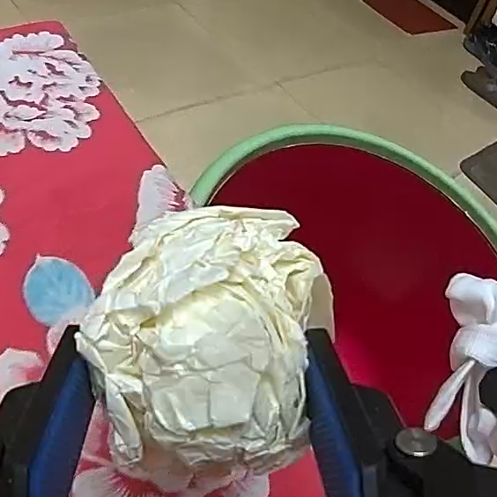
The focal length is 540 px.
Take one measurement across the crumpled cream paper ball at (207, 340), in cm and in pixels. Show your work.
Real size: about 4.5 cm
Edges: (76, 338), (305, 343)
Size in the image = sqrt((305 - 76)^2 + (343 - 338)^2) = 229 px
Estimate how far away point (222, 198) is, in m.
0.354
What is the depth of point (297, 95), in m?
1.464
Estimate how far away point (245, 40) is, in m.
1.612
